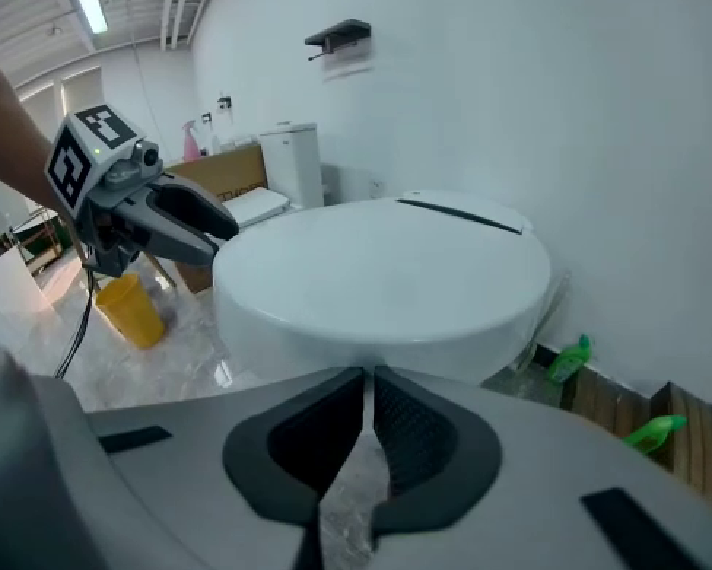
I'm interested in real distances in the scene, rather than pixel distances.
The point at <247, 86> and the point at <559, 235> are 209.6 cm apart.
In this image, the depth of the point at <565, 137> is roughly 32.0 cm.
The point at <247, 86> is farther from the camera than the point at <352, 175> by 29.7 cm.
